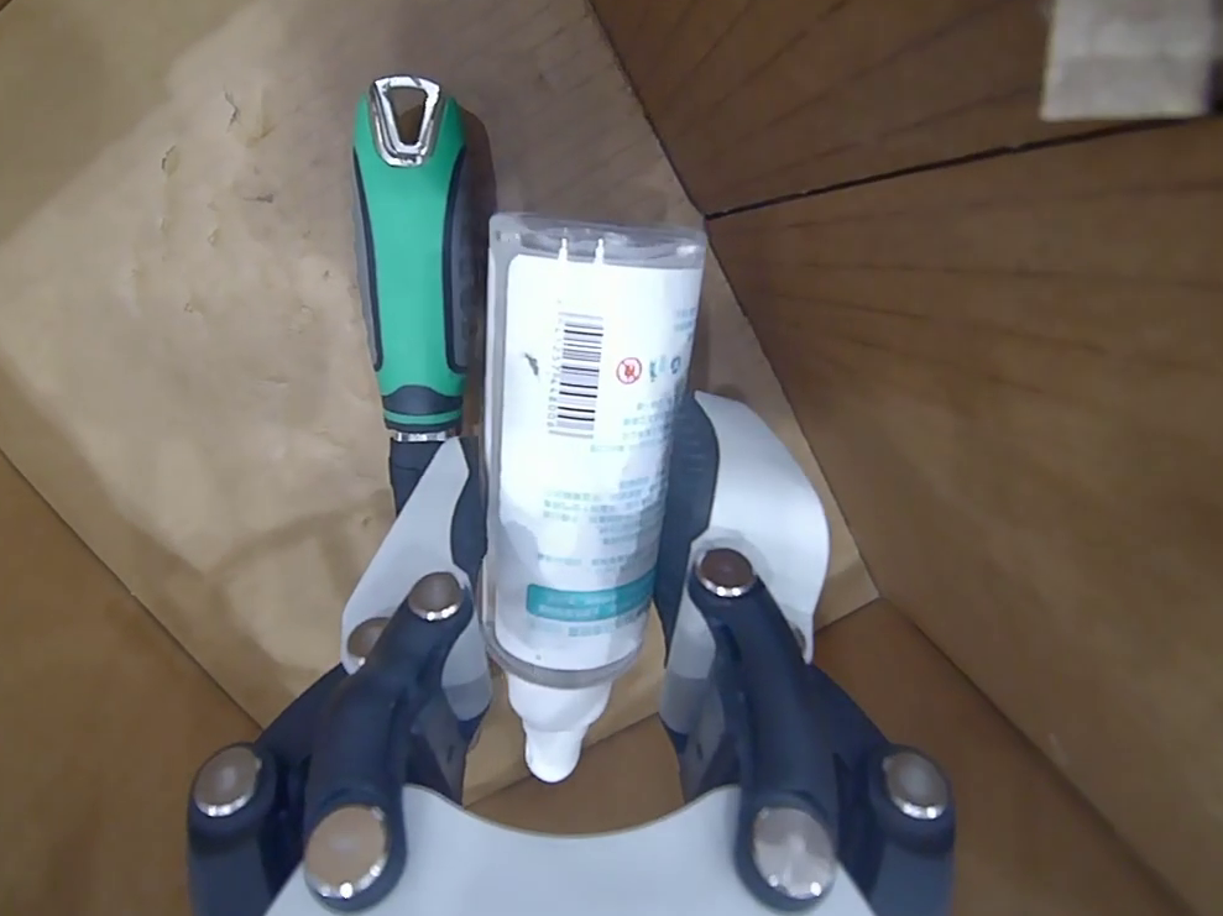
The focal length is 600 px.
### I'm curious how wide the green handle @ 411,224 is. I need it in inches. No need to be exact.
Approx. 1 inch.

